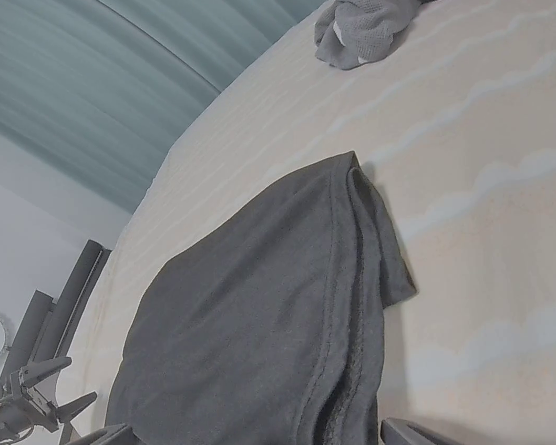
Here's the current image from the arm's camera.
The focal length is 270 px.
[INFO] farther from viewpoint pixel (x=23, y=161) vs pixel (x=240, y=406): pixel (x=23, y=161)
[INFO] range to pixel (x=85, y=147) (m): 1.95
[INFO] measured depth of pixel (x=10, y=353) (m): 1.35
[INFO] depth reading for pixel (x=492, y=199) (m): 0.12
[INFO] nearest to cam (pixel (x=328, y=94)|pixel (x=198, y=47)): pixel (x=328, y=94)
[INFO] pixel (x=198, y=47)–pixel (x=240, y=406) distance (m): 1.76
